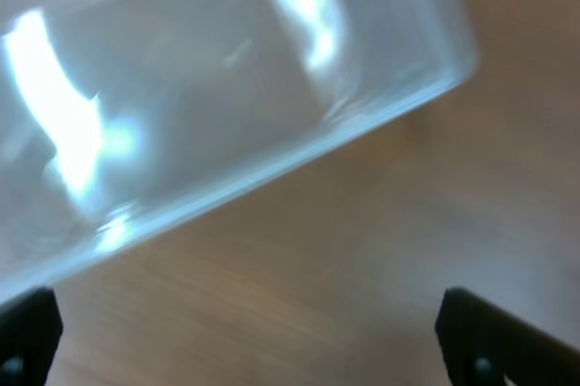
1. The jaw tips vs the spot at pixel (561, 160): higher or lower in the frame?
Lower.
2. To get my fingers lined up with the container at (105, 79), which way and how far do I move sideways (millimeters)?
Left by 111 mm.
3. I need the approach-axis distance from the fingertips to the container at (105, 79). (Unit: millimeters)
229 mm.
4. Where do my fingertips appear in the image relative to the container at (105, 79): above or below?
Below.
